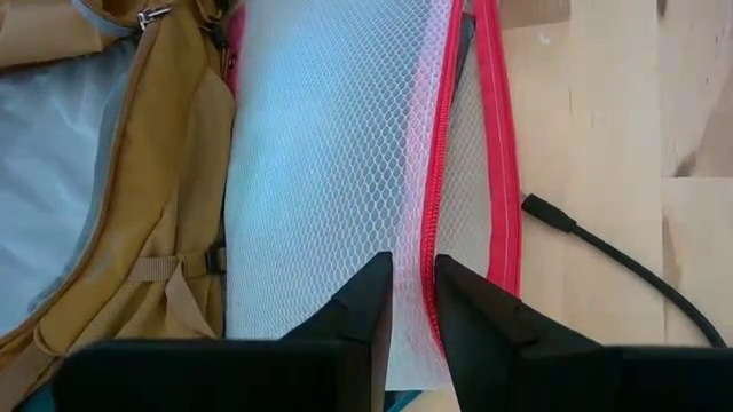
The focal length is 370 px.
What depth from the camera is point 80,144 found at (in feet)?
0.987

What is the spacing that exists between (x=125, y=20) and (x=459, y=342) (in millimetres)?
324

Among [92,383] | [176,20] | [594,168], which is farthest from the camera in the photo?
[176,20]

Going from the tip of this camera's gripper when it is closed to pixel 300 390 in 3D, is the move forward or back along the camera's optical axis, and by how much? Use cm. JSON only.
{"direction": "back", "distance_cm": 7.5}

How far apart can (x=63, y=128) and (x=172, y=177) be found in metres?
0.151

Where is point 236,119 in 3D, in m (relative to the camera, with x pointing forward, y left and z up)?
(0.289, 0.104, 0.070)

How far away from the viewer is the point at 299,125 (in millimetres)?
245

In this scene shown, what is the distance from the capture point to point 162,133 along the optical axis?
0.242 m

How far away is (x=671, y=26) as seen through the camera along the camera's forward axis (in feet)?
0.684

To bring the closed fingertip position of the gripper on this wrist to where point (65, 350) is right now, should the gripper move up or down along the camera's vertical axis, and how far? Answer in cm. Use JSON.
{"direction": "down", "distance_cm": 6.5}

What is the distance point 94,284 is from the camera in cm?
22.8

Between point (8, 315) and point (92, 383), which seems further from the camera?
point (8, 315)

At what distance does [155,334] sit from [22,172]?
0.203 m

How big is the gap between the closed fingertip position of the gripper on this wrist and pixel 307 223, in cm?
11.4

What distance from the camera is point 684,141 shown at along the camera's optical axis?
192 mm

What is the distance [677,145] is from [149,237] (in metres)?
0.311

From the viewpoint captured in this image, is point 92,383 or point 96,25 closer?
point 92,383

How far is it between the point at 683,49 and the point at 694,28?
0.55 inches

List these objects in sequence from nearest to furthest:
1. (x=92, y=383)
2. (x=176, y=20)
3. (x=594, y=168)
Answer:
(x=92, y=383) < (x=594, y=168) < (x=176, y=20)

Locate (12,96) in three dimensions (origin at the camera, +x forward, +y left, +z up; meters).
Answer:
(0.328, 0.319, 0.101)

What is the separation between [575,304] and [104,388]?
0.207 metres

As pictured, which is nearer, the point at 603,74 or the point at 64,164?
the point at 603,74

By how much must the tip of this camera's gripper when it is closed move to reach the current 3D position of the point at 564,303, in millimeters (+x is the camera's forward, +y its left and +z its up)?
(84, -92, -31)

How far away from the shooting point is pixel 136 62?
0.792 ft

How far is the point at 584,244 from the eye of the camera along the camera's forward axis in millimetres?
197

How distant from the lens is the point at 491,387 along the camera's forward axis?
0.198ft

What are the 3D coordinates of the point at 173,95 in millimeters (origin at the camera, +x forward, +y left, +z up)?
(255, 136, 79)
